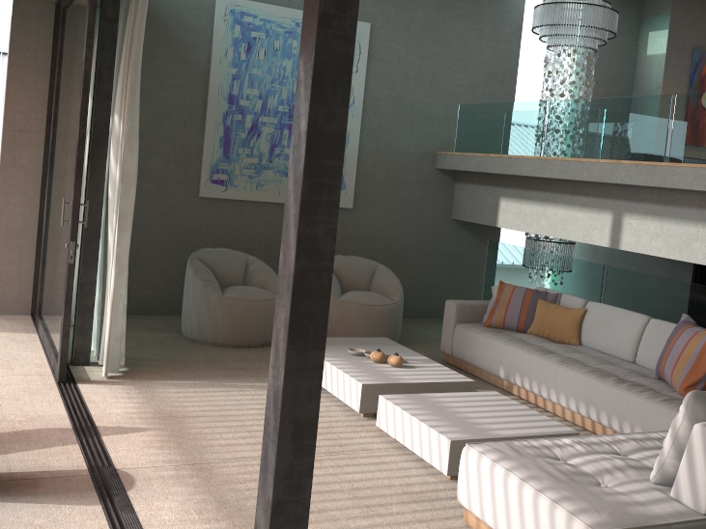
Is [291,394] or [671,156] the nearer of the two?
[291,394]

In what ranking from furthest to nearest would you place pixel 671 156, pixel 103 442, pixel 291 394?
pixel 671 156 > pixel 103 442 > pixel 291 394

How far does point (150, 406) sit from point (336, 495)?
1.76m

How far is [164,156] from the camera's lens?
28.2 feet

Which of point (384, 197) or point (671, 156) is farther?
point (384, 197)

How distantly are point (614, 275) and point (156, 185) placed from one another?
461 centimetres

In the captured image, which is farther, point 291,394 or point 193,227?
point 193,227

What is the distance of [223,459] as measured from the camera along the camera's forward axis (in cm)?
484

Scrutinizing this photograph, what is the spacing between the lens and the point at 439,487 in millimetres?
4715

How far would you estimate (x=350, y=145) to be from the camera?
9.35 metres

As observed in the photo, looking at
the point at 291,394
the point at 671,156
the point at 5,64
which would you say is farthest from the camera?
the point at 5,64

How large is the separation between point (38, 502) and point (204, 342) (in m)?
3.55

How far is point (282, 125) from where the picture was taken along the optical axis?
9.00 meters

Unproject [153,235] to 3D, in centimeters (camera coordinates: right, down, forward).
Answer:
(-200, -30, 865)

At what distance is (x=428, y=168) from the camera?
9.83 meters

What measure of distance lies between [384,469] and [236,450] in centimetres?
86

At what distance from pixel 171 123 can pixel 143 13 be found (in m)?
2.54

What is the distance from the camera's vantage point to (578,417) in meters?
6.12

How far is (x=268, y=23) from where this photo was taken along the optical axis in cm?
878

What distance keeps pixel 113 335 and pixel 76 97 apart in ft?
5.72

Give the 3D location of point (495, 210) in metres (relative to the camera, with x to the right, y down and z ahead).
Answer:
(1.56, -0.58, 9.21)

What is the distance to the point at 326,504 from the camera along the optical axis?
4.35 meters

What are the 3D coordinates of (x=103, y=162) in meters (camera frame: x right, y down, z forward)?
(-1.85, -0.76, 6.39)
